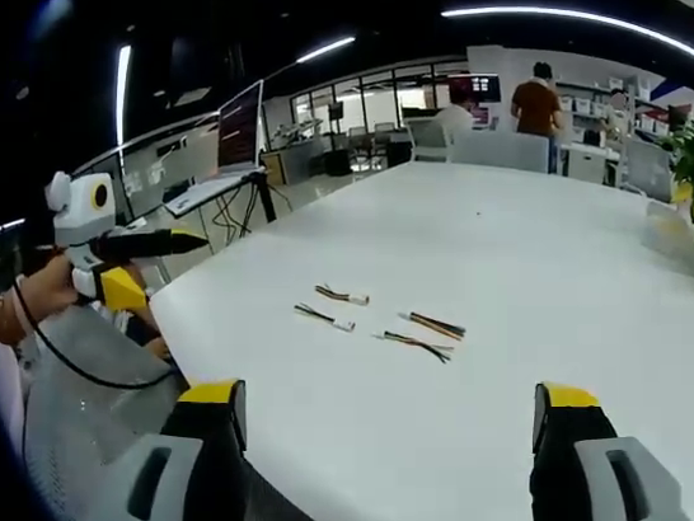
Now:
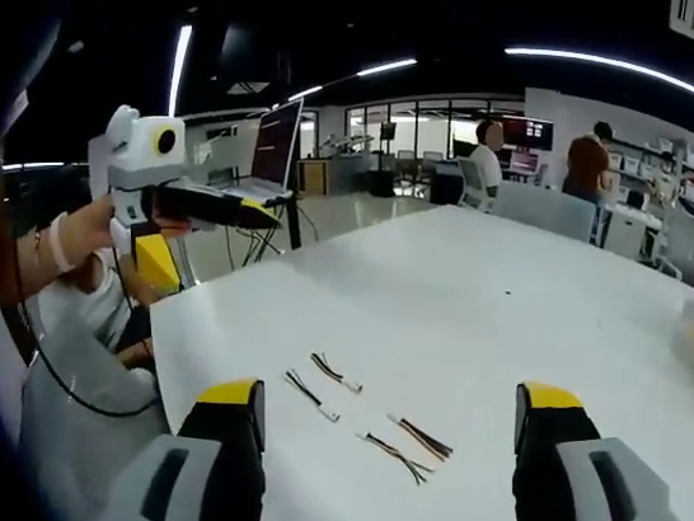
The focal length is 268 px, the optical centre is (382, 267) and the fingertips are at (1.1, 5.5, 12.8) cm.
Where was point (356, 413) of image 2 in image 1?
[369, 319]
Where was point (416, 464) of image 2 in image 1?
[435, 346]
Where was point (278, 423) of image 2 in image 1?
[297, 345]
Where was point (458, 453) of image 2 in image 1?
[470, 331]
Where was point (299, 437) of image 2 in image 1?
[319, 350]
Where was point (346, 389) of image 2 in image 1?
[354, 304]
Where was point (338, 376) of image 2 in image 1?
[345, 296]
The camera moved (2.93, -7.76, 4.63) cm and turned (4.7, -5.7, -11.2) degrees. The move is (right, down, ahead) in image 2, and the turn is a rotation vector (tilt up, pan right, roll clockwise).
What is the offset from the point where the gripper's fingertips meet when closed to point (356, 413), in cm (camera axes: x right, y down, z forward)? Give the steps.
Same point in image 1: (369, 319)
Lens distortion: too large to triangulate
Estimated depth ≈ 27.0 cm
Right of the camera ≈ -3.0 cm
Down from the camera ≈ 16.5 cm
From the fingertips = (right, down, depth) − fingertips = (-3.0, 16.5, 27.0) − (1.1, 5.5, 12.8) = (-4.1, 11.0, 14.2) cm
Between the fingers? no
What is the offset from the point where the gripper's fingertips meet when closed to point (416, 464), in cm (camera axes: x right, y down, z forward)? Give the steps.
Same point in image 1: (435, 346)
Lens distortion: too large to triangulate
Estimated depth ≈ 21.1 cm
Right of the camera ≈ 3.3 cm
Down from the camera ≈ 19.5 cm
From the fingertips = (right, down, depth) − fingertips = (3.3, 19.5, 21.1) − (1.1, 5.5, 12.8) = (2.2, 14.0, 8.3) cm
Between the fingers? no
